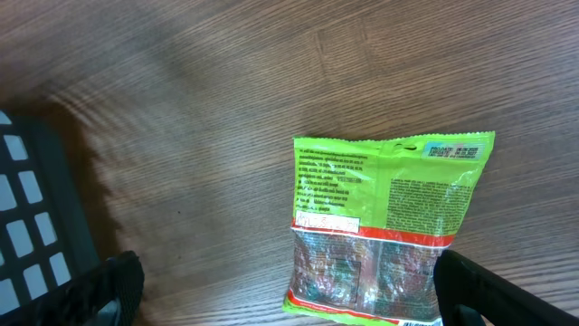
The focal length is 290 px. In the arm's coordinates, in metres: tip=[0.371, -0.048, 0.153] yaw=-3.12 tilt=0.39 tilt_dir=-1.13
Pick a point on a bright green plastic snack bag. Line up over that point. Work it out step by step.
Bright green plastic snack bag: at (384, 190)
Where the gripper would land: (317, 189)
Offset right in the picture ≈ 0.050 m
Offset up in the picture ≈ 0.002 m
Picture right, in the arm's axes = (cos(yaw), sin(yaw)) = (cos(-3.12), sin(-3.12)) = (-1.000, -0.022)
Picture up, in the arm's axes = (-sin(yaw), cos(yaw)) = (0.022, -1.000)
Move = offset right × picture right + offset up × picture up = 0.050 × (-1.000, -0.022) + 0.002 × (0.022, -1.000) = (-0.050, -0.003) m
Target = tip + move = (0.371, -0.048) + (-0.050, -0.003) = (0.321, -0.051) m
Length of the move = √((-0.050)² + (-0.003)²) = 0.050 m
Lined up already (within 0.02 m)? 0.050 ≥ 0.02, so no
